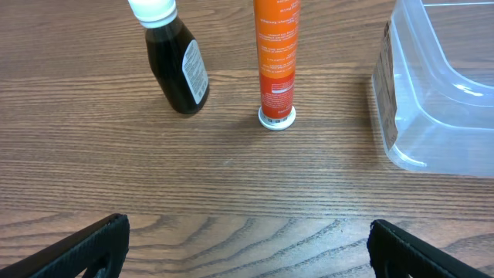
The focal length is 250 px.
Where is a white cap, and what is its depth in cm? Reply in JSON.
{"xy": [153, 12], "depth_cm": 16.8}
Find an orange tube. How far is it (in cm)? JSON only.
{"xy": [276, 12], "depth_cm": 13.7}
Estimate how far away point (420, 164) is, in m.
0.18
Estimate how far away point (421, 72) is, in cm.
13.9
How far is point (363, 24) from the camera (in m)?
0.30
